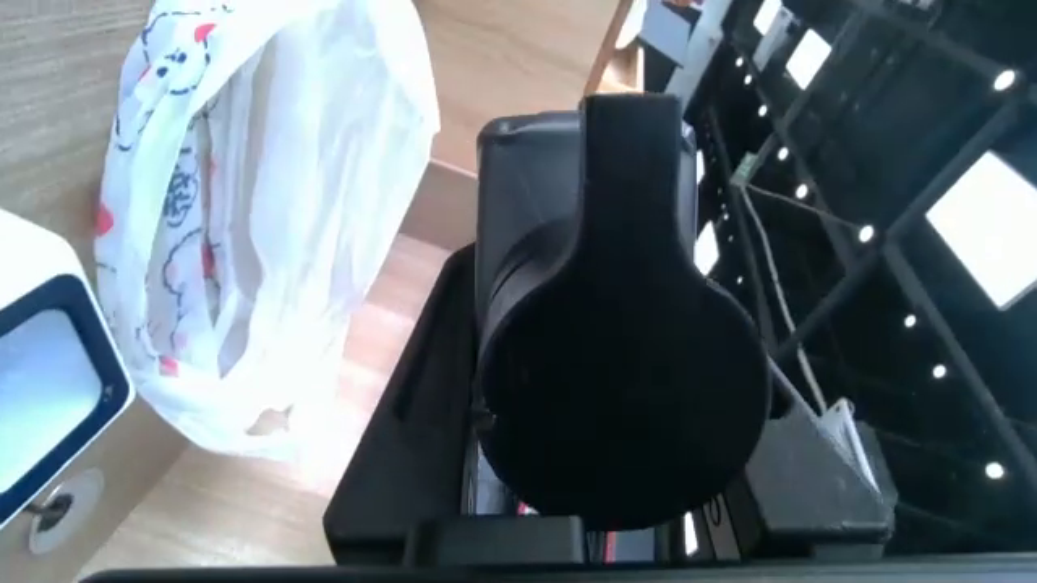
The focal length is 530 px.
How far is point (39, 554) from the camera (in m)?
0.37
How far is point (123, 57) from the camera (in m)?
0.28
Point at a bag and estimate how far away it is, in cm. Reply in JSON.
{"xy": [277, 211], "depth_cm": 43.7}
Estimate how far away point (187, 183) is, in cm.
36.1
